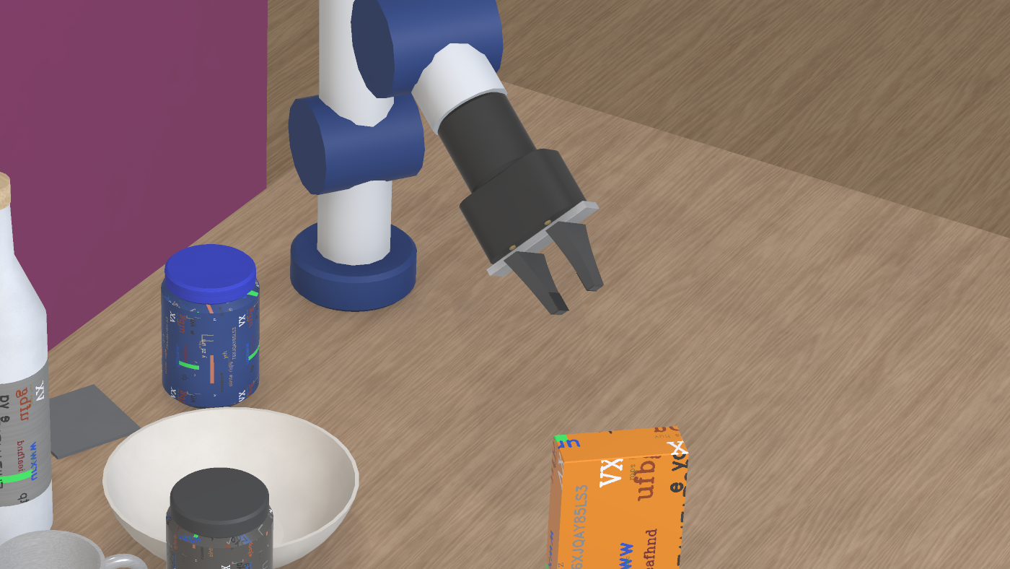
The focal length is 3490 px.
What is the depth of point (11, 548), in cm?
253.2
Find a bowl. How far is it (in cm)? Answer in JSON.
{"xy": [244, 442], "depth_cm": 273.2}
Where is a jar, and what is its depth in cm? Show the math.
Pixel: (210, 326)
Endpoints: (210, 244), (210, 407)
Size in pixels = 407 - 244 = 163 px
Actual size ≈ 13.2 cm
Distance from the camera = focal length × actual size / size in pixels = 3490 × 13.2 / 163 = 282.6 cm
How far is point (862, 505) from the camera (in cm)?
275.1
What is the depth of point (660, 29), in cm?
520.0
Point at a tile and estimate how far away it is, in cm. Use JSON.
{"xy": [86, 422], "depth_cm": 280.0}
